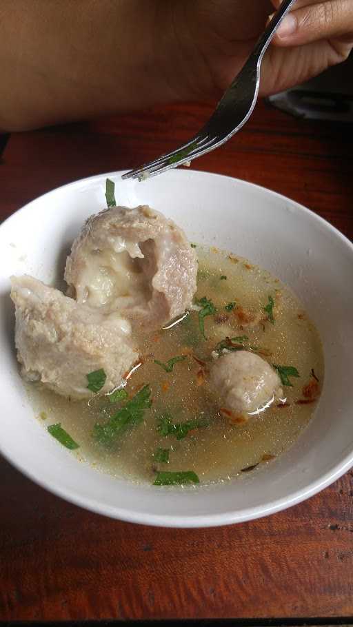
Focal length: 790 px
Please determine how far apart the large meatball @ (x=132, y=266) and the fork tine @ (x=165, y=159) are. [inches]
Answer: about 2.0 inches
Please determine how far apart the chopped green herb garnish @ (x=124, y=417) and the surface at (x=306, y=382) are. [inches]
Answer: about 3.2 inches
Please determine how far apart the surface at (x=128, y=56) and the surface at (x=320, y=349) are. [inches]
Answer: about 8.0 inches
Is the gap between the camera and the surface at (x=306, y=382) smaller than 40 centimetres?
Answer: yes
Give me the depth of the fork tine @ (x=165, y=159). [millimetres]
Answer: about 355 millimetres
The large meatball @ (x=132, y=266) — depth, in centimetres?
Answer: about 36.2 centimetres
